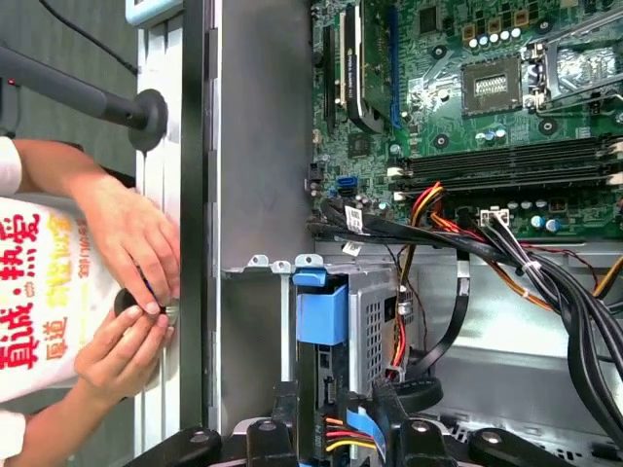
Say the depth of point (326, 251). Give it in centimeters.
Point (326, 251) sits about 37.0 centimeters away.
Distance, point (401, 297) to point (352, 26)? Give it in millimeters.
approx 198 millimeters
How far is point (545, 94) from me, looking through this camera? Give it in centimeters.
I'd say 27.3 centimeters.
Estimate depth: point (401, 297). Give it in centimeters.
Point (401, 297) sits about 27.4 centimeters away.
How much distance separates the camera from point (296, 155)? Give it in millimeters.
Its depth is about 348 millimeters.
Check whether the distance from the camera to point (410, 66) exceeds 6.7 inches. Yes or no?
Yes
